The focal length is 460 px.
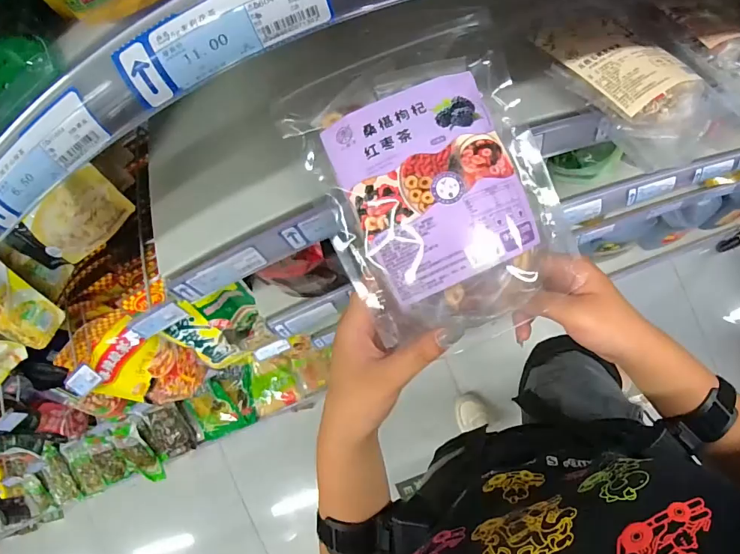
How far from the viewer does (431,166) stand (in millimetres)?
280

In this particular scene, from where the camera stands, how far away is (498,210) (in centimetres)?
27.8

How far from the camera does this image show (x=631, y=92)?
31.2 cm

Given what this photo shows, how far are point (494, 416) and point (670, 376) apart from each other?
104.6 centimetres

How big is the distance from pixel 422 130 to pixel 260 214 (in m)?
0.176

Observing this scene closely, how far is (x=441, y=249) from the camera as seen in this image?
0.280m

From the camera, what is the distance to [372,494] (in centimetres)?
31.8

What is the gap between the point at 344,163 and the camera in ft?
0.966

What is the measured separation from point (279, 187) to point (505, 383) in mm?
1004

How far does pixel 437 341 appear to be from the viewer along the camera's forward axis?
277 mm

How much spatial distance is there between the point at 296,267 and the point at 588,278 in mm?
338

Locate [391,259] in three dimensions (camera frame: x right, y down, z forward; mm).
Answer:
(13, -11, 293)

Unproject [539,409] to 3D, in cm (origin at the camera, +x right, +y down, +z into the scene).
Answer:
(23.3, 18.5, 59.4)

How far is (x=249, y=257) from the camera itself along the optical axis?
0.420 m

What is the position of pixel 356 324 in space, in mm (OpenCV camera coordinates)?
(-9, 31, 303)

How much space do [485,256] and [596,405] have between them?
368 millimetres

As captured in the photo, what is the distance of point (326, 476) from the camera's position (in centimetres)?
31.4

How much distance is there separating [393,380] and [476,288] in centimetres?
7.7
